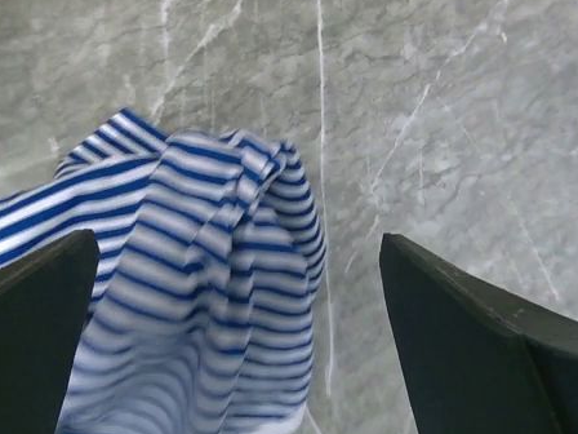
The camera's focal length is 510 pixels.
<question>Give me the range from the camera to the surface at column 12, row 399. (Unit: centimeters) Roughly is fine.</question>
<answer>10</answer>
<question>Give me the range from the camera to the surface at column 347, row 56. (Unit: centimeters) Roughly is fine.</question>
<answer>35</answer>
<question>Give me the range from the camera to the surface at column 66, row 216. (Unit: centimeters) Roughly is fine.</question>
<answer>20</answer>
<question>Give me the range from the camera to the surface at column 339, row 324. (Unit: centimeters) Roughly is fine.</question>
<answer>33</answer>
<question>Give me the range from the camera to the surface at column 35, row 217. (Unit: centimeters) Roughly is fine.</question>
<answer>20</answer>
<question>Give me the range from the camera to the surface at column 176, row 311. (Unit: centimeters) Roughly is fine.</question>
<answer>18</answer>
